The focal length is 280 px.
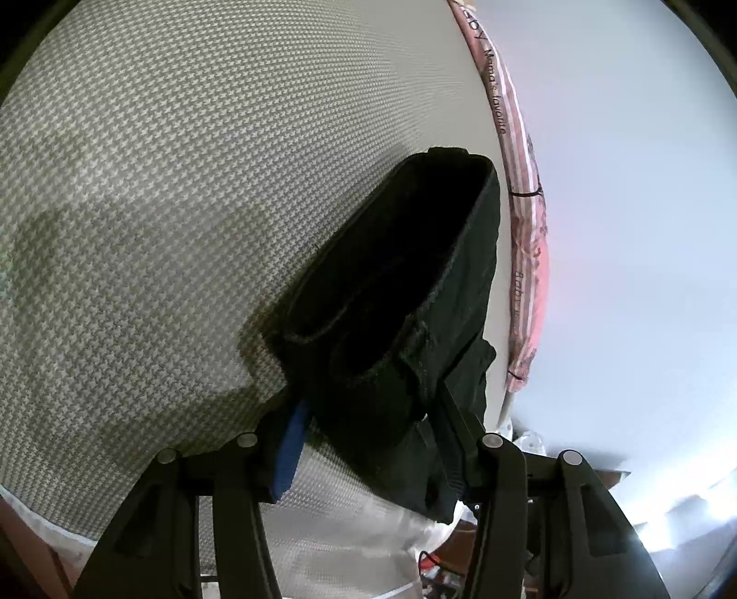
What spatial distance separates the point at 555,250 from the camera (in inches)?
25.79

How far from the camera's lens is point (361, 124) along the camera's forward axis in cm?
14.0

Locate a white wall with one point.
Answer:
[645, 230]

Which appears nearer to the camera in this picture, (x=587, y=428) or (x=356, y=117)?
(x=356, y=117)

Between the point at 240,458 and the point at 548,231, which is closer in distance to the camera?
the point at 240,458

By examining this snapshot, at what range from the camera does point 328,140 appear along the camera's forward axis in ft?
0.407

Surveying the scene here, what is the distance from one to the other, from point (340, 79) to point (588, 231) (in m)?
0.739

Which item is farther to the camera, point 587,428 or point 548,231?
point 587,428

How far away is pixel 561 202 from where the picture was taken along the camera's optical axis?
558 mm

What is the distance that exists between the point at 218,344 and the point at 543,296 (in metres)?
0.687

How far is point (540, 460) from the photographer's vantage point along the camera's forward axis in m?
0.070

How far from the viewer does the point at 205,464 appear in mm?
70

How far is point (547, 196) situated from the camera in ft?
1.878

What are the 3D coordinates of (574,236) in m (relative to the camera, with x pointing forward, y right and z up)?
(0.593, 0.545, 0.197)

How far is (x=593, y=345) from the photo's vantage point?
2.464 feet

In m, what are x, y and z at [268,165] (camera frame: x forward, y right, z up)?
(0.102, -0.042, 0.061)

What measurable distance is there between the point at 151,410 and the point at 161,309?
0.124 ft

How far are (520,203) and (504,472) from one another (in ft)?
1.772
